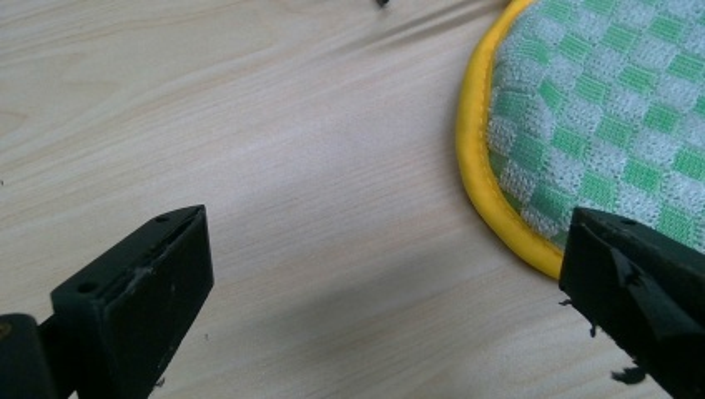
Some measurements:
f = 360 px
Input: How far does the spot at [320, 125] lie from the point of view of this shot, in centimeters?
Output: 15.2
